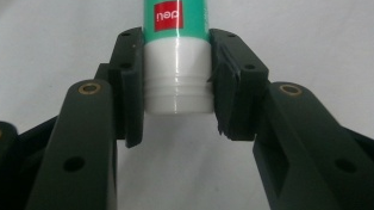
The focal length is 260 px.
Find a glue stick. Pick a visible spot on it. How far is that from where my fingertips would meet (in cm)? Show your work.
Where the fingertips would meet: at (170, 64), depth ≈ 10.8 cm
Glue stick: at (174, 4), depth ≈ 8.3 cm
Ahead = object depth − fingertip depth = 8.3 − 10.8 = -2.5 cm
Right of the fingertips ≈ 0.0 cm
Down from the fingertips ≈ -1.8 cm
Total distance = √(ahead² + right² + down²) = √((-2.5)² + 0.0² + (-1.8)²) = 3.1 cm
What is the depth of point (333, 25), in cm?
15.4
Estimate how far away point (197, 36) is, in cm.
8.2
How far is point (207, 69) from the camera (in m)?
0.083
